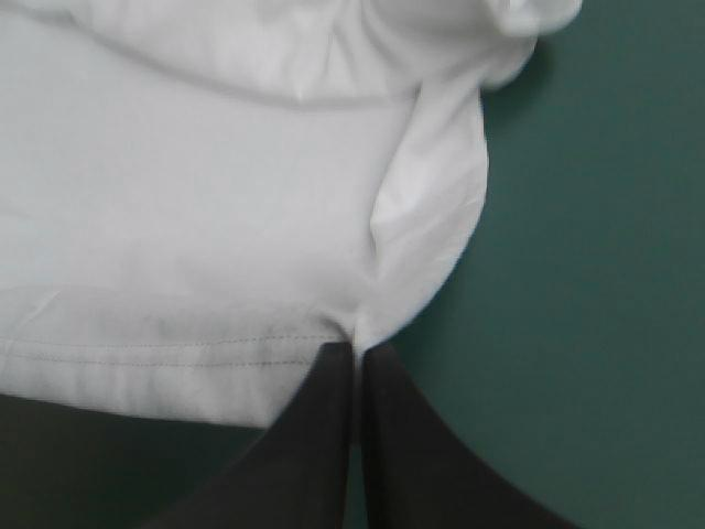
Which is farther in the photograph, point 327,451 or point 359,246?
point 359,246

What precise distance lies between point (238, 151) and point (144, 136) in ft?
0.227

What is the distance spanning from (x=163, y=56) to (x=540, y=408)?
0.344 metres

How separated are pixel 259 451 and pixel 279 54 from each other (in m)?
0.359

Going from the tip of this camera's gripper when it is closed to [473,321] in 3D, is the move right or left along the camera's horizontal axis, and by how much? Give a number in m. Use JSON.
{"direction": "right", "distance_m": 0.073}

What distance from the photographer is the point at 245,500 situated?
6.4 cm

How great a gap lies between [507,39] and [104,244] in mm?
292

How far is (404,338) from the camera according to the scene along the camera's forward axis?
329mm

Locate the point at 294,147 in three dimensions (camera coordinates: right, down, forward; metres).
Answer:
(-0.039, -0.063, 0.372)

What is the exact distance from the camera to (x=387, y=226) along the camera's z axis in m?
0.336

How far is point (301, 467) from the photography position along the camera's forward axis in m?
0.072

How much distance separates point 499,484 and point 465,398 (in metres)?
0.259

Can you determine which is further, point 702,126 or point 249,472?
point 702,126

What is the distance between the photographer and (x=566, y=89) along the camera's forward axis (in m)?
0.378

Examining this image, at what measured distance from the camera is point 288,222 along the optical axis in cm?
35.1

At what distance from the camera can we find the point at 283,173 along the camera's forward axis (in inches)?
14.37

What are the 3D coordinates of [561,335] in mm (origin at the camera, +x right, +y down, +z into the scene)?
(124, 57, 324)

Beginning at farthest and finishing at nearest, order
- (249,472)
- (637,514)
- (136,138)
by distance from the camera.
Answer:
1. (136,138)
2. (637,514)
3. (249,472)

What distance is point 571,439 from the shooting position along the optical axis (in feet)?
0.998

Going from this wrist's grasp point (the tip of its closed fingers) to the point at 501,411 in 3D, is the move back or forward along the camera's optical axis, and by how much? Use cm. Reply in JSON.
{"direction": "forward", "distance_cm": 19.0}

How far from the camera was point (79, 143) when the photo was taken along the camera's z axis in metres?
0.385

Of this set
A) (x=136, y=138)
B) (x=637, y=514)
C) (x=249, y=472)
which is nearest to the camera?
(x=249, y=472)

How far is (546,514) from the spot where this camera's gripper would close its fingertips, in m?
0.064

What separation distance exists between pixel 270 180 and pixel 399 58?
0.121 m

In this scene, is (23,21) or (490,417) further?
(23,21)

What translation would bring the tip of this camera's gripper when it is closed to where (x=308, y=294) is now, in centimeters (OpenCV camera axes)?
(-2.7, 0.2, 20.5)

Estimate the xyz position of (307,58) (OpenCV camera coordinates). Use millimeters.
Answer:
(-31, -129, 392)
